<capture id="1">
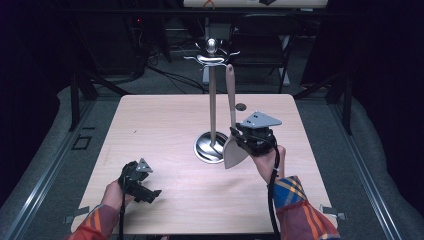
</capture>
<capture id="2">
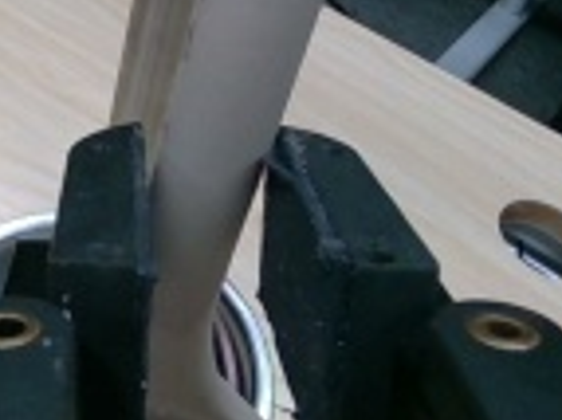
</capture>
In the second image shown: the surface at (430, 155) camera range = 469 millimetres
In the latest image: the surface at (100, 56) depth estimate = 449 millimetres
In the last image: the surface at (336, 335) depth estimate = 78 millimetres
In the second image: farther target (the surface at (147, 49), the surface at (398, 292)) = The surface at (147, 49)
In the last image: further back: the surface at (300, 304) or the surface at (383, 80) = The surface at (383, 80)
